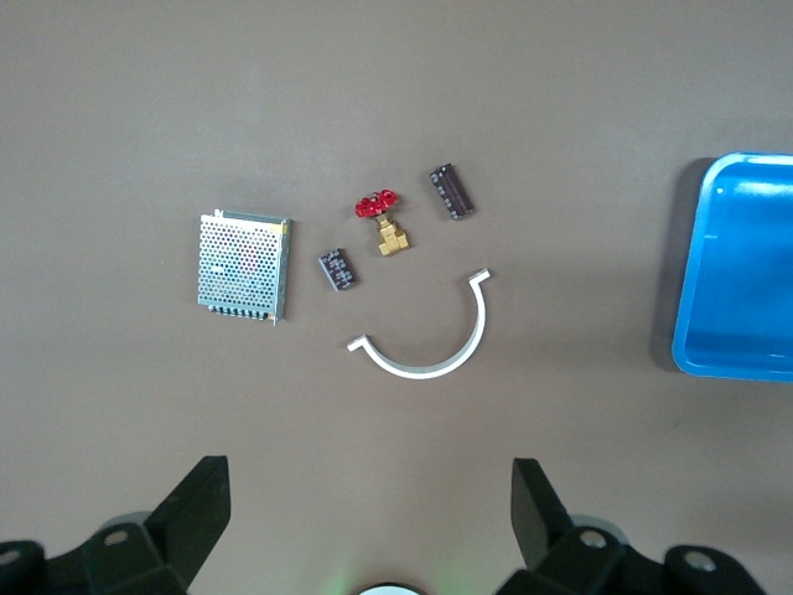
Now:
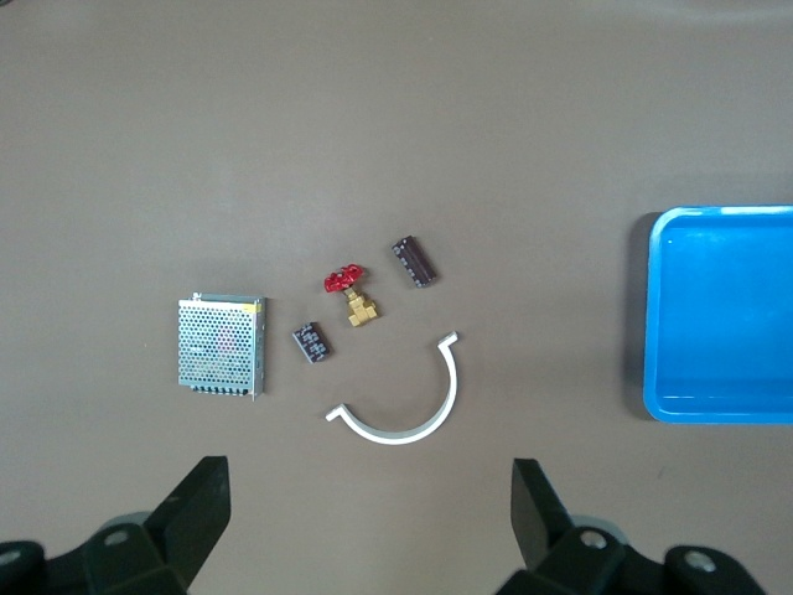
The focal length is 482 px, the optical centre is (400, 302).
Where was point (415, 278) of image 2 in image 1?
[451, 209]
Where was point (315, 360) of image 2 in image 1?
[340, 287]
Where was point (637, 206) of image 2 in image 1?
[691, 149]
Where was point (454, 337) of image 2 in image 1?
[485, 274]
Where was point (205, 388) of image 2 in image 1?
[224, 310]
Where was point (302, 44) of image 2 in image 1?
out of view
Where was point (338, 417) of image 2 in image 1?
[360, 347]
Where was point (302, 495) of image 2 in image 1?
[318, 423]
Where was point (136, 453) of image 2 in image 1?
[151, 371]
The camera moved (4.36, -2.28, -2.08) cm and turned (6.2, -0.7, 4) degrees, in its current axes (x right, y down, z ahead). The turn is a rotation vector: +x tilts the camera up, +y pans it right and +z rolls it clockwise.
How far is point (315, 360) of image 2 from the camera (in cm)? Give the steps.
Same point in image 1: (340, 287)
Lens distortion: small
Corrected for the turn = (340, 287) rotated by (-6.2, 0.7, -4) degrees = (347, 343)
Disparity in x = 347 - 315 = 32 px
Pixels from centre = 347 - 400 = -53 px
Depth = (focal length · move right - pixels from centre · move ahead) / disparity = (482 · 4.36 - (-53) · (-2.08)) / 32 = (2101.52 - 110.24) / 32 = 1991.28 / 32 = 62.2 cm
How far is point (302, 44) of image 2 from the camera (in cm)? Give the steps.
Same point in image 1: out of view, so can't triangulate
Depth ≈ 59.7 cm
